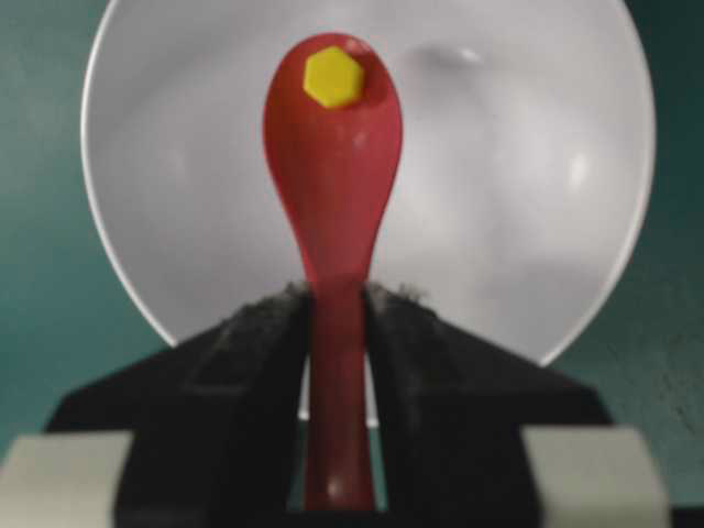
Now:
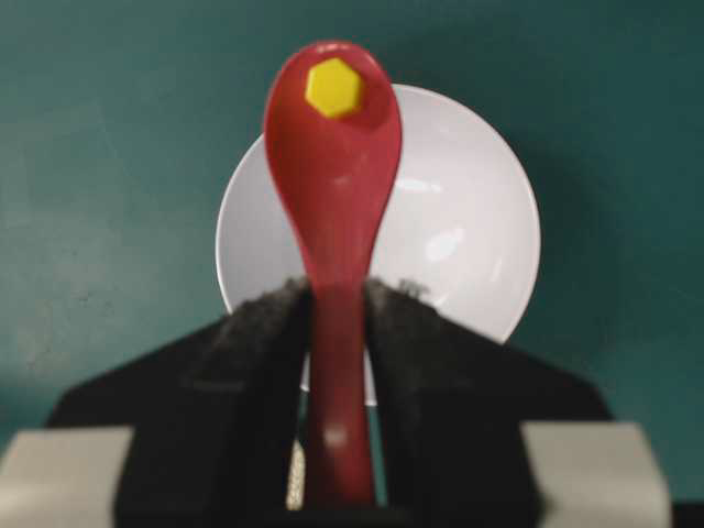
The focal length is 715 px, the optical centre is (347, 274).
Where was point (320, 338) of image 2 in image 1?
moved
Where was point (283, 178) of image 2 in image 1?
moved
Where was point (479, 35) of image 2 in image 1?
out of view
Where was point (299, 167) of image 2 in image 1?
moved
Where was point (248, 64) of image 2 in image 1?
out of view
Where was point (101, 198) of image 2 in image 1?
out of view
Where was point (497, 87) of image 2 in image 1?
out of view
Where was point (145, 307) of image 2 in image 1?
[35, 228]
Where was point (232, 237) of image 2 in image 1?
[119, 160]
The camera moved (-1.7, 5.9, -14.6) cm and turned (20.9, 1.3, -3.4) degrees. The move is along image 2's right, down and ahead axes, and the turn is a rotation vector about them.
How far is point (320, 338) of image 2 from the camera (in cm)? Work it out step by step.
Match in image 1: it moved, so can't triangulate
Depth ~ 16.1 cm
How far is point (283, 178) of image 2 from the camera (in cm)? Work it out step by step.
Match in image 1: it moved, so can't triangulate
Depth ~ 17.9 cm
